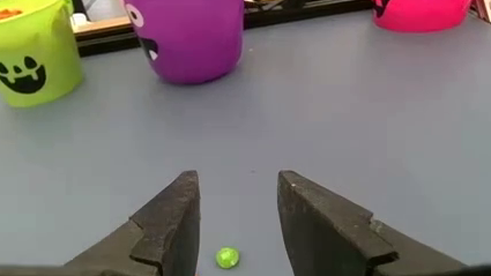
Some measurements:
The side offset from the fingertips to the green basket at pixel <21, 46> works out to 22.4 cm to the left.
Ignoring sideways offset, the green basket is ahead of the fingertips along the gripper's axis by 34.2 cm.
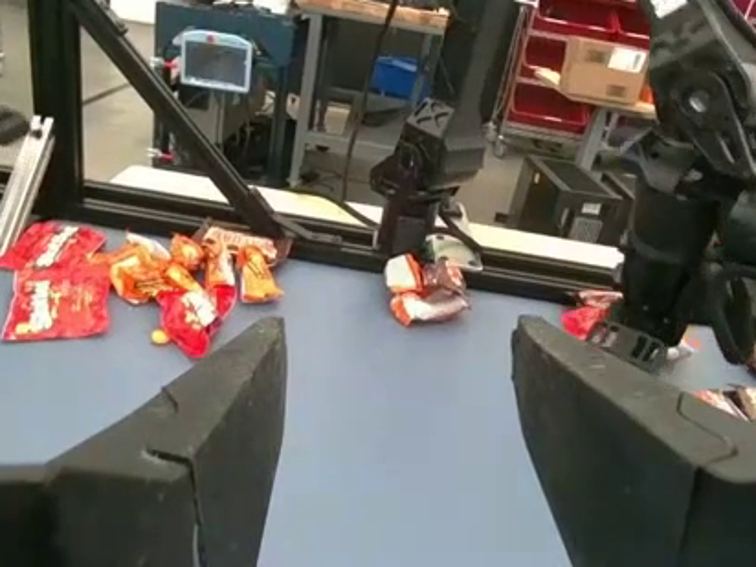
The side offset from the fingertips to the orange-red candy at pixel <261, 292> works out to 8.5 cm to the left.
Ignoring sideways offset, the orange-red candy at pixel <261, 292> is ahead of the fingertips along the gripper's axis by 37.3 cm.
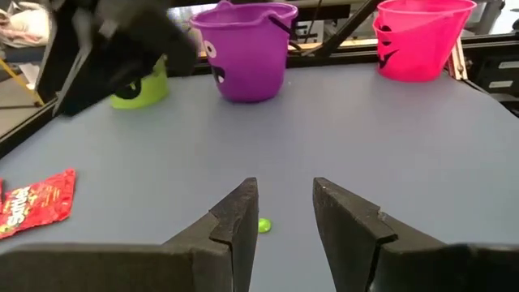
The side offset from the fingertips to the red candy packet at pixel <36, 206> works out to 25.1 cm to the left.
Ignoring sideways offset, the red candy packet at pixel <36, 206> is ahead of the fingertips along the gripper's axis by 14.3 cm.
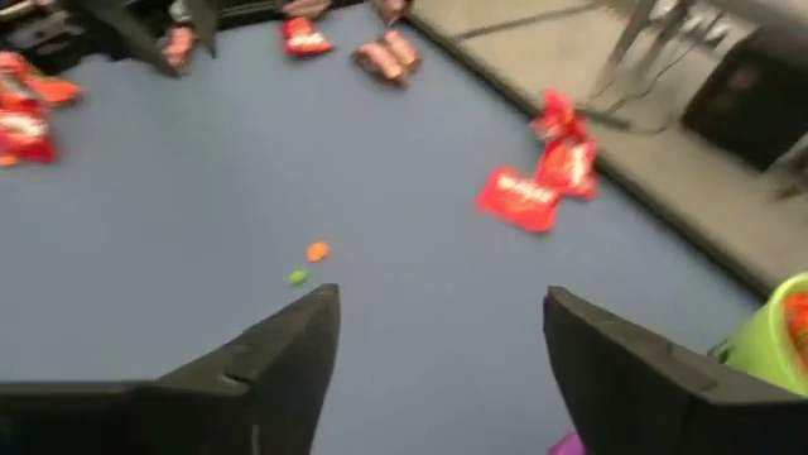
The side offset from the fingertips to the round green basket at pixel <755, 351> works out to 22.0 cm to the right.
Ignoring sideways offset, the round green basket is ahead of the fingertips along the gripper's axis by 12.7 cm.
